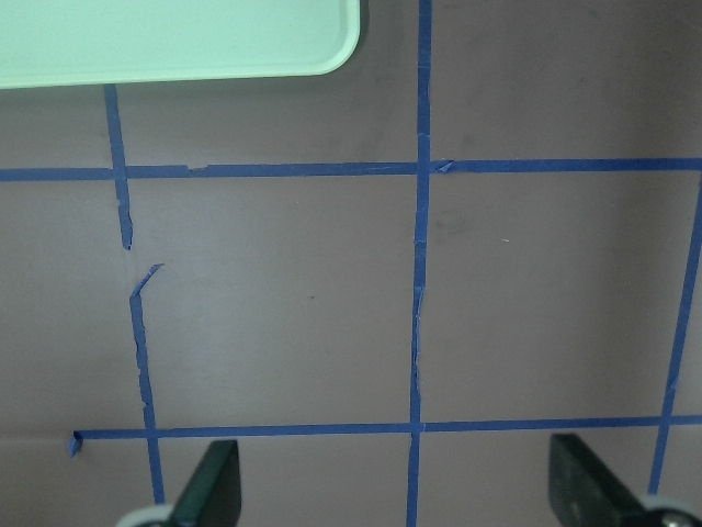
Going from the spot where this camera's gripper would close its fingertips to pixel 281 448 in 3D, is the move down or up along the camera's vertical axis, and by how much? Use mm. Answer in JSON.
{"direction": "down", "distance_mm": 114}

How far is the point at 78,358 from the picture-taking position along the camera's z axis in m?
0.447

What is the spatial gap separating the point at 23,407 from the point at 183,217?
0.235 meters

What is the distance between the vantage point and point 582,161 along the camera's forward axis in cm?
41.6

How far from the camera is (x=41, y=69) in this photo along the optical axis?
384 millimetres

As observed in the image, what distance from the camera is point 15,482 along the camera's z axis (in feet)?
1.570

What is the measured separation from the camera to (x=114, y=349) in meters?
0.446

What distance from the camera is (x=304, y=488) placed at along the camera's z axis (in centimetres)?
49.0

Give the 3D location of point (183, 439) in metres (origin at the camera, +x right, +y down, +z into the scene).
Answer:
(-0.157, 0.162, 0.472)

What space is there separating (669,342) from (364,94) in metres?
0.350

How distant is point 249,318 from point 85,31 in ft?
0.837

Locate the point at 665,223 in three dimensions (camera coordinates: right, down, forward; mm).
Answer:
(266, -36, 432)

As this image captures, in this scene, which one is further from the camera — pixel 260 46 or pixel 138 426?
pixel 138 426

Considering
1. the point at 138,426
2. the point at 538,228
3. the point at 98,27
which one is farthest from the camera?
the point at 138,426

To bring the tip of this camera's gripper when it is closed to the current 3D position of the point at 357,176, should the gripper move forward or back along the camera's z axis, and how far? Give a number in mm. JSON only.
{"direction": "forward", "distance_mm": 253}

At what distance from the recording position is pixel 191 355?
45.0cm

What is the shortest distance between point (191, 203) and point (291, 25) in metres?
0.159

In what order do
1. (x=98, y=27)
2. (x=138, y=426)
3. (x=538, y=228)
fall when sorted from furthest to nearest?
(x=138, y=426) > (x=538, y=228) > (x=98, y=27)

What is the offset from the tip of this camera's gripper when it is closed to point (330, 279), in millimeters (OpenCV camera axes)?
(-31, -46, 276)

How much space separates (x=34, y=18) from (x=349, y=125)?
0.806ft

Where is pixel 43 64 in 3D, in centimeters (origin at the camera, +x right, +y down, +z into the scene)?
(-23.4, -15.2, 38.3)

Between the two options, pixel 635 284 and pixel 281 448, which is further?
pixel 281 448

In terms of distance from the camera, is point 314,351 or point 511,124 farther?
point 314,351

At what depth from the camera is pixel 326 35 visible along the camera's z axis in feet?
1.256

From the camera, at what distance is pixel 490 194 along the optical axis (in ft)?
1.382

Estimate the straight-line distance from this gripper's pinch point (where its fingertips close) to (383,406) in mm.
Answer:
318

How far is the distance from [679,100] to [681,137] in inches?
1.17
